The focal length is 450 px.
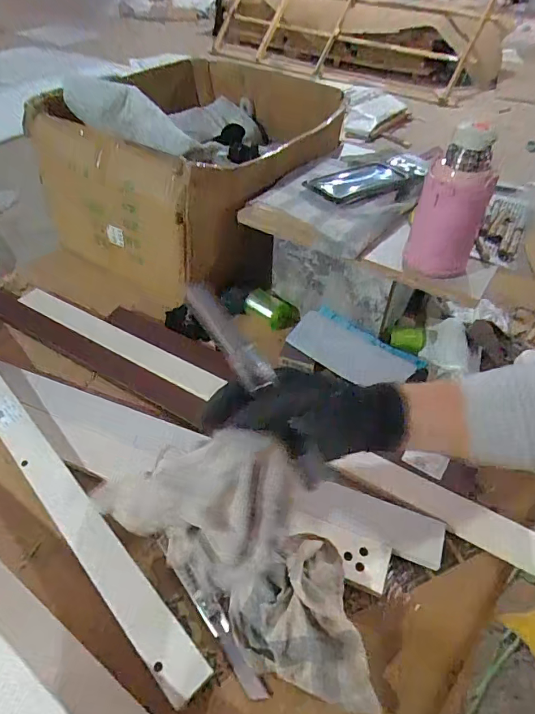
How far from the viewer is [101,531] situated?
56.6 cm

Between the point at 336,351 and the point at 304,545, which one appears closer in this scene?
the point at 304,545

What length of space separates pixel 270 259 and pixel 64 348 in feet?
1.343

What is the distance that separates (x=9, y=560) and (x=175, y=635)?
0.762 ft

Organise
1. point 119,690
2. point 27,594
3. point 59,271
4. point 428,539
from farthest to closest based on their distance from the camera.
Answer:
point 59,271
point 428,539
point 27,594
point 119,690

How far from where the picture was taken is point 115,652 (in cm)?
50.5

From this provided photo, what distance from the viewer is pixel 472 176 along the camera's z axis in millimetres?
569

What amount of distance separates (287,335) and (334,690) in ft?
1.776

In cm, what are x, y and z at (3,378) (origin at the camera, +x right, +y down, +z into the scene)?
(-43.6, 3.5, 74.6)

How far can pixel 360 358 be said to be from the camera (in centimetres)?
80.2

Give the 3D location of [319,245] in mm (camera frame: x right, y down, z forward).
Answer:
(84, -180, 729)

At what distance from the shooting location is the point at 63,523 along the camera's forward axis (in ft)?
1.870

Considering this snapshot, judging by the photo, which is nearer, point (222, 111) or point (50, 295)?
point (50, 295)

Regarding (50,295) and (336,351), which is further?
(50,295)

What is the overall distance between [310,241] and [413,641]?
22.62 inches

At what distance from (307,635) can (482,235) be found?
643 millimetres

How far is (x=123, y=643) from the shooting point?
51.4cm

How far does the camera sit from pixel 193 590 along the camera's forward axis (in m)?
0.546

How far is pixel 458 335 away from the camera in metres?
0.862

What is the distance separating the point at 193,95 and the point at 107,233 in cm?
62.0

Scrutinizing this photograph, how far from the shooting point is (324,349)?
809mm

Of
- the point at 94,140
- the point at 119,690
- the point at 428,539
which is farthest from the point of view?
the point at 94,140

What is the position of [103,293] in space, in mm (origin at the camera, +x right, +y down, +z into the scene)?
(-369, -143, 1014)
